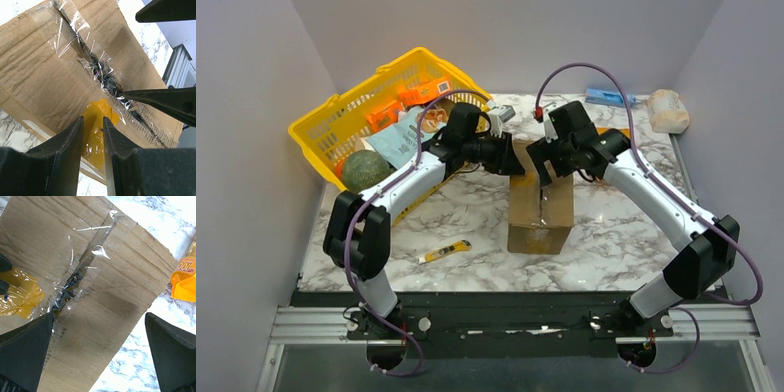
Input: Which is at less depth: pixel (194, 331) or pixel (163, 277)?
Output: pixel (163, 277)
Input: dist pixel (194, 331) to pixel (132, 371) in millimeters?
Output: 183 millimeters
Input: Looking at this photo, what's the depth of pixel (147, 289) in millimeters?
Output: 160 millimeters
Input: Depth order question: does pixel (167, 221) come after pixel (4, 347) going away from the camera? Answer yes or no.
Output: yes
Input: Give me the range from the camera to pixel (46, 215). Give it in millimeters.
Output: 138 millimeters
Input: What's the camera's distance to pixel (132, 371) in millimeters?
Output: 389 millimeters
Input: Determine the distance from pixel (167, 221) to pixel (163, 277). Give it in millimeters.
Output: 227 millimeters
